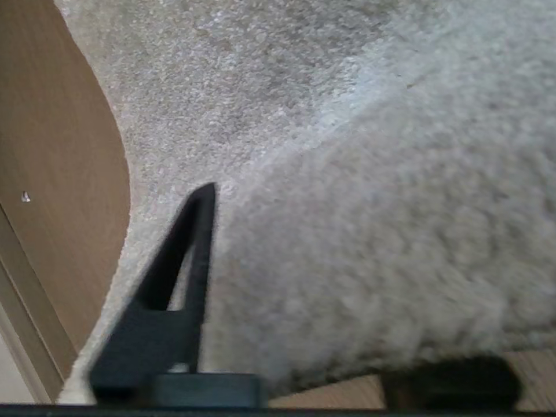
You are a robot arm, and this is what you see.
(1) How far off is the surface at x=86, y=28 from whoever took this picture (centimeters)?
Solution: 24.2 centimeters.
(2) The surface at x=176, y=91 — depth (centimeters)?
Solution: 19.9 centimeters.
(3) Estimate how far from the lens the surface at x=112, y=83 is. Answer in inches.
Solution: 9.5 inches.
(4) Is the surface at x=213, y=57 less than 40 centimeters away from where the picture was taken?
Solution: Yep.
